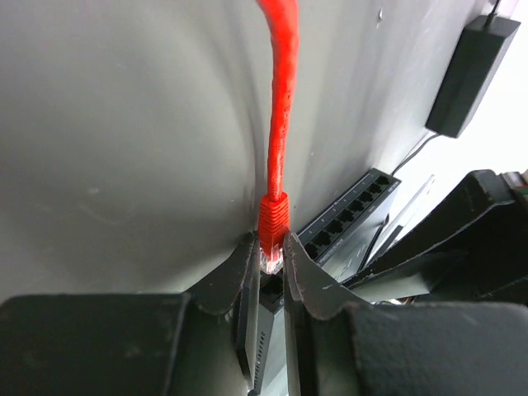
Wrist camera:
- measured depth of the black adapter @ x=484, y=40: 28.4 cm
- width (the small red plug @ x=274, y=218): 1.4 cm
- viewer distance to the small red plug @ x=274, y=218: 13.3 cm
